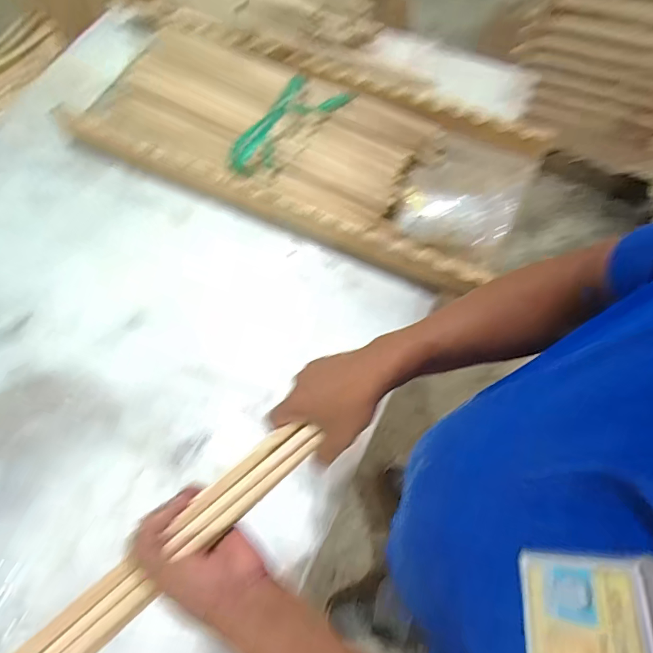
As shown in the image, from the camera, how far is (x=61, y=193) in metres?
0.808

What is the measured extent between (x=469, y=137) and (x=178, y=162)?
1.801 ft

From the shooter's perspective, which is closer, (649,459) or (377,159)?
(649,459)

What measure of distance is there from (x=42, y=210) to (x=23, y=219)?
3.7 cm

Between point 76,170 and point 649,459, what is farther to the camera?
point 76,170

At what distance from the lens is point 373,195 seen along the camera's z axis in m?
0.769

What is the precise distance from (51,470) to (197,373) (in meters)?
0.247

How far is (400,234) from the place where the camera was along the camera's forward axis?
735 millimetres

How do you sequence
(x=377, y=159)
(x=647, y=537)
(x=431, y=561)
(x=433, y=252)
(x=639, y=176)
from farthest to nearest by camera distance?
(x=639, y=176) → (x=377, y=159) → (x=433, y=252) → (x=431, y=561) → (x=647, y=537)

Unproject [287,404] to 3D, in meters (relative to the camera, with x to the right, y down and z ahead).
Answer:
(-0.041, 0.082, 0.466)

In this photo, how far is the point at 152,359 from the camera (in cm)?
71.1

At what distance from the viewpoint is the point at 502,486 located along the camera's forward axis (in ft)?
0.902

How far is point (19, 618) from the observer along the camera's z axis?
55.1 centimetres

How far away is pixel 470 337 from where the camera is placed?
0.418m

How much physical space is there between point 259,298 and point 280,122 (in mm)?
332

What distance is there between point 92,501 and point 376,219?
61.6 centimetres

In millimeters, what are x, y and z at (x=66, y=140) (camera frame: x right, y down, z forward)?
(-521, -372, 889)

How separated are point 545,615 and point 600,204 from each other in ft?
5.972

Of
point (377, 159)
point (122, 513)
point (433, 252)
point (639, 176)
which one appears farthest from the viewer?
point (639, 176)

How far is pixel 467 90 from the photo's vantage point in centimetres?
101.9

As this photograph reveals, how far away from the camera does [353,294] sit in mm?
766

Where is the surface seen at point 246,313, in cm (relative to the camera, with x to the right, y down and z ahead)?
(-13.7, -2.3, 75.5)

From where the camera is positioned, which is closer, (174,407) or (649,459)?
(649,459)
